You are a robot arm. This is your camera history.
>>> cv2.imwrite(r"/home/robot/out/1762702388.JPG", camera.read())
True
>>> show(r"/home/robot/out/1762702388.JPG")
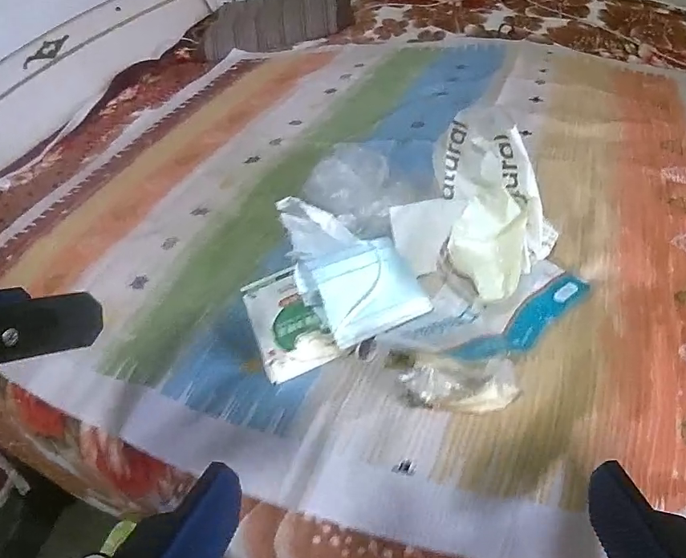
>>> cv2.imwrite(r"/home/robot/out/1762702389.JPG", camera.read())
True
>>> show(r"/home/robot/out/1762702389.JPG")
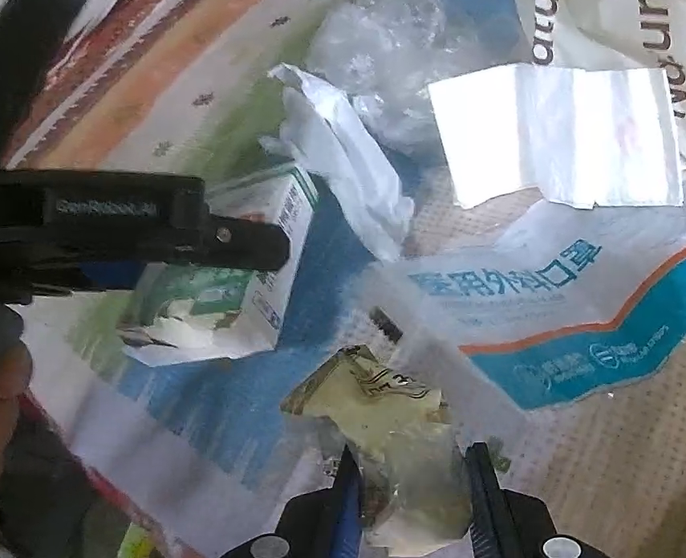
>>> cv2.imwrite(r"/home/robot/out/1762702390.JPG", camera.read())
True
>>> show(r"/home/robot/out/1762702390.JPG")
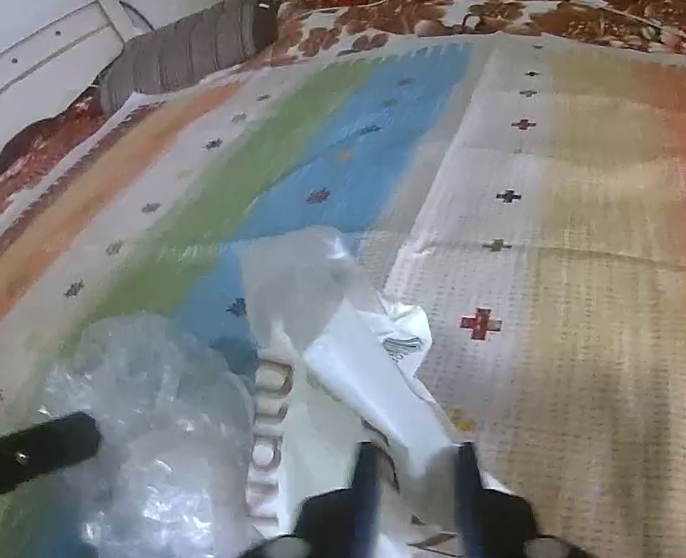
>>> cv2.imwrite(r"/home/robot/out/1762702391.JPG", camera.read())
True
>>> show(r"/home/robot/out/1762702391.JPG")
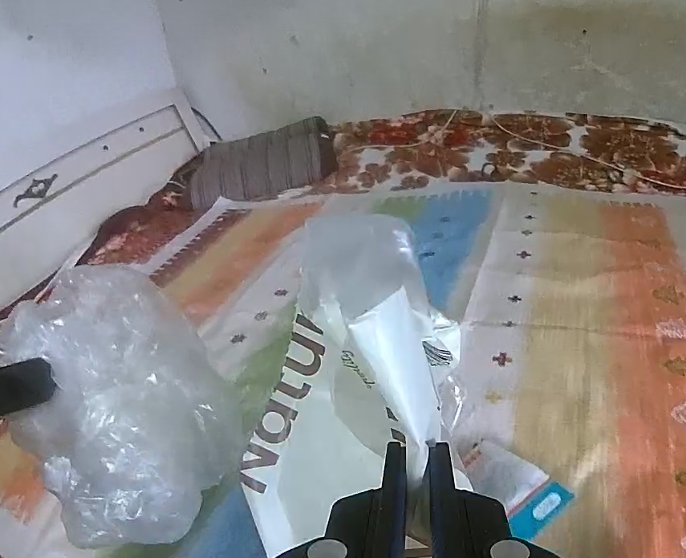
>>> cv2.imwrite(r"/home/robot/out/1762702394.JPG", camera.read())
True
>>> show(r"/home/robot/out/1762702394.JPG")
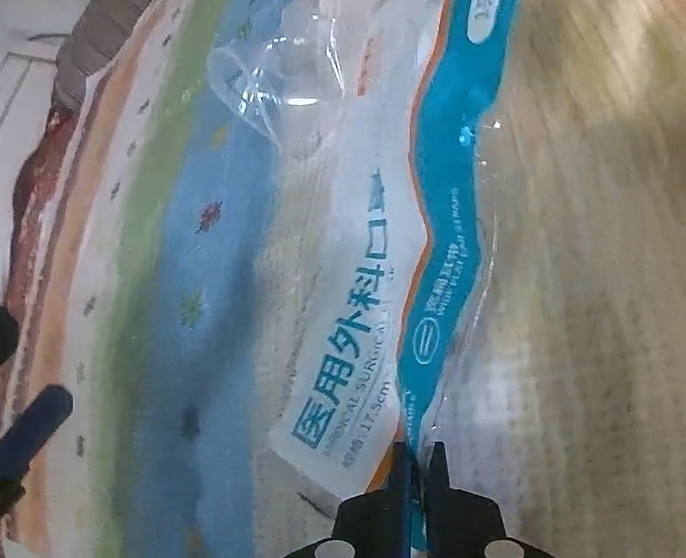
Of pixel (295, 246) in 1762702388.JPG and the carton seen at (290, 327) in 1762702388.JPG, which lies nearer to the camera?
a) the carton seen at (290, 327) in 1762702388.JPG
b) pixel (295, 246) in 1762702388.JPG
a)

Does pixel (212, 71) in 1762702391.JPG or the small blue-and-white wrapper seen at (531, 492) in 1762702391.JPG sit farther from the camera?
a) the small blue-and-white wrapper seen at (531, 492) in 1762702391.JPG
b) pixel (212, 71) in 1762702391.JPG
b)

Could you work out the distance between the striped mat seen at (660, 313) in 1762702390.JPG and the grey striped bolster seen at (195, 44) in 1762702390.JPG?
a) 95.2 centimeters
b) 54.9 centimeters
a)

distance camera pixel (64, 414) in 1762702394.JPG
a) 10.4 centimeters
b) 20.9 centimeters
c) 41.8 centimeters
b)

